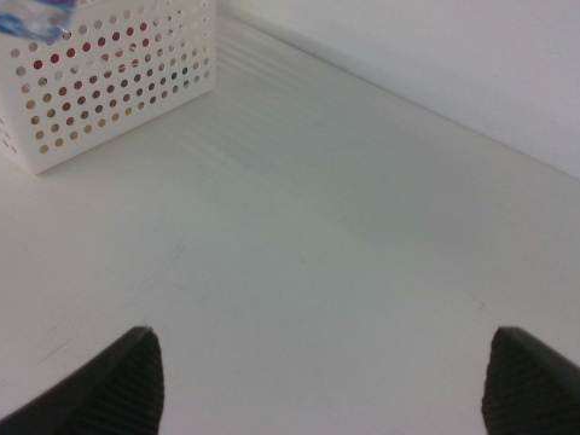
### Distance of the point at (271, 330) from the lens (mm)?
I'd estimate 395 millimeters.

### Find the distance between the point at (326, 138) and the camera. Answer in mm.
Around 586 millimeters.

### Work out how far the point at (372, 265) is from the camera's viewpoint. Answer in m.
Depth: 0.448 meters.

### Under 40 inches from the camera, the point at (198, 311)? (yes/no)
Yes.

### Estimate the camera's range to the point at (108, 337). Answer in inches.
About 15.2 inches from the camera.

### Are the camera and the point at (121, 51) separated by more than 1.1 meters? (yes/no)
No.

